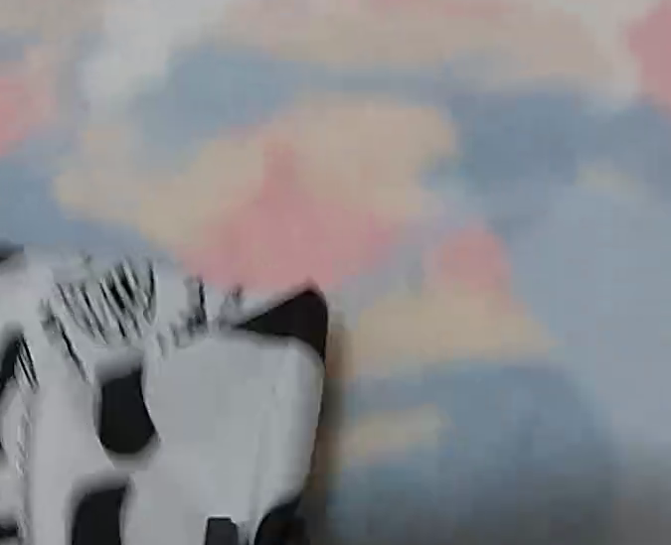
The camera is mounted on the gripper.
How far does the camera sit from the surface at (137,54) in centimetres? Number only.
25.0

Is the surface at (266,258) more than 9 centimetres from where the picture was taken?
yes

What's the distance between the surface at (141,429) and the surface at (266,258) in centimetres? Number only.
6.1

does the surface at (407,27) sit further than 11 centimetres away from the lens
yes

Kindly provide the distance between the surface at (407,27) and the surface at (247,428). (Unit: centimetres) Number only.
16.8

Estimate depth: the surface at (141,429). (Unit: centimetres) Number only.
13.4

